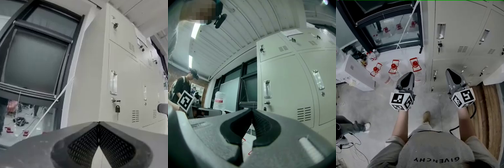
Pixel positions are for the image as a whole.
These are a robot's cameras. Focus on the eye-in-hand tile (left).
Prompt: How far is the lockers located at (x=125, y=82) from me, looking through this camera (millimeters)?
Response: 376 mm.

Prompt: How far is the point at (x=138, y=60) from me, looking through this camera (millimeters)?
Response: 486 mm.

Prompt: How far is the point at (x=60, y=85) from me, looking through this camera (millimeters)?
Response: 936 mm.

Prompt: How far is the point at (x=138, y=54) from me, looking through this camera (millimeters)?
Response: 511 mm.

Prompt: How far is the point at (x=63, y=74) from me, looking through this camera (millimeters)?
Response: 972 mm.

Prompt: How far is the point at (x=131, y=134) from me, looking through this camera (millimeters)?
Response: 62 mm.

